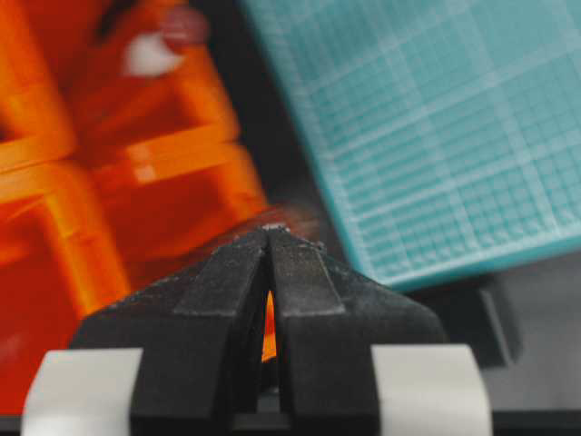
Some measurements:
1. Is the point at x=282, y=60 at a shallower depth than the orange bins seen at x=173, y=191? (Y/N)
N.
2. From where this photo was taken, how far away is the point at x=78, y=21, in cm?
32.1
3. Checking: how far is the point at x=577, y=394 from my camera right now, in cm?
35.7
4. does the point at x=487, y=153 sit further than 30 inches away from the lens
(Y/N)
N.
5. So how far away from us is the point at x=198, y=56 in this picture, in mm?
299
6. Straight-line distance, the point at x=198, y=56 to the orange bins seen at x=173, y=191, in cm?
7.1
